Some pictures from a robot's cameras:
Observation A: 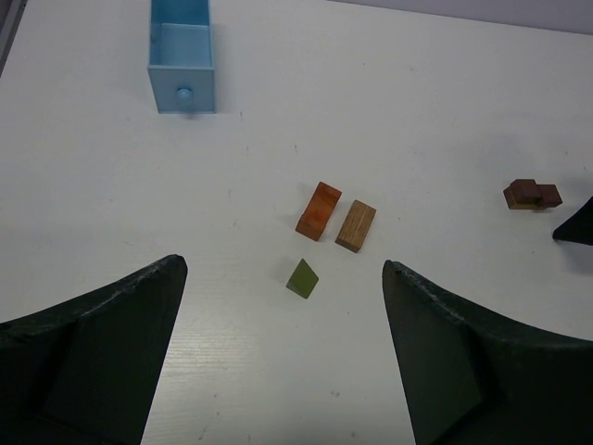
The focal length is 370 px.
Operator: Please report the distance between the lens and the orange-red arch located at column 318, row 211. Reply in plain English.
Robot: I'd estimate 43.1 cm.
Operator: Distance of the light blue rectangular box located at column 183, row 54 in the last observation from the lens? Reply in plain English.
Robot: It's 50.8 cm away.
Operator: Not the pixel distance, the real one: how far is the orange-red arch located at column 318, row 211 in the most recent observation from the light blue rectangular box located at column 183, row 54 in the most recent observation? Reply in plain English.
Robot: Just about 30.1 cm.
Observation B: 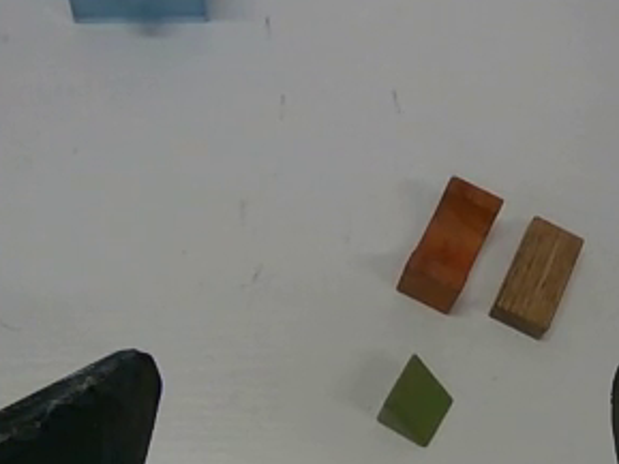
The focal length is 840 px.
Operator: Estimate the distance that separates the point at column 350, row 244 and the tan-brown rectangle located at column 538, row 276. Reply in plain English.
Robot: approx 9.8 cm
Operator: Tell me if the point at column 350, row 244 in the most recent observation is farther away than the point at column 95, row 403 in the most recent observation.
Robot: Yes
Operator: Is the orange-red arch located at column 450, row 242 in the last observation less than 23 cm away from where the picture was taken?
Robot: No
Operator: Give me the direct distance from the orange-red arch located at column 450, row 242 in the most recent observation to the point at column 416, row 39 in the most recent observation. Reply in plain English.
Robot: About 14.3 cm, straight-line.
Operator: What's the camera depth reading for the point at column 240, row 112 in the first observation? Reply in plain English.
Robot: The depth is 48.8 cm.
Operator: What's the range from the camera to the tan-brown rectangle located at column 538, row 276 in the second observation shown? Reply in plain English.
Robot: Roughly 42.0 cm.
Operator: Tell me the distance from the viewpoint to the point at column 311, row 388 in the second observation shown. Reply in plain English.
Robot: It's about 40.1 cm away.
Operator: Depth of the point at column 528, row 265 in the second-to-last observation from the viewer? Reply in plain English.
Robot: Around 46.9 cm.
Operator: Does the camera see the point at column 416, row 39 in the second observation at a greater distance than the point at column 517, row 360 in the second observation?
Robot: Yes
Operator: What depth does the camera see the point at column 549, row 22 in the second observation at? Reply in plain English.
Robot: It's 51.9 cm away.
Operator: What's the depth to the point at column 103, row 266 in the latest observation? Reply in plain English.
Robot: About 42.3 cm from the camera.
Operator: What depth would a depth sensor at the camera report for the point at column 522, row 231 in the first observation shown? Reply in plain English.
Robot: I'd say 49.0 cm.
